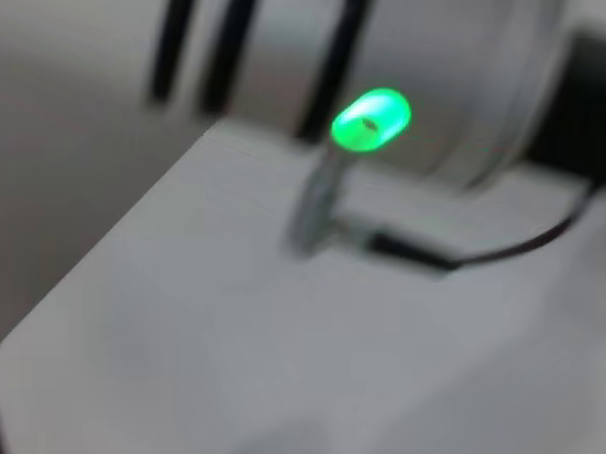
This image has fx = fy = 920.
**Question:** Work out which of the surface at (420,375) and the white counter at (196,378) is closer to the camera. Format: JSON
**Answer:** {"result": "surface at (420,375)"}

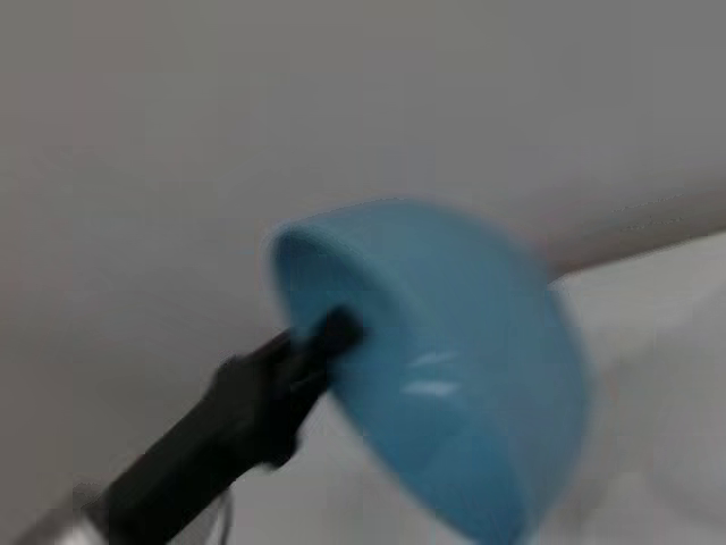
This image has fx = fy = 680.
**Question:** Work out which of the surface at (661,407) and the surface at (641,262) is closer to the camera. Format: JSON
**Answer:** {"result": "surface at (661,407)"}

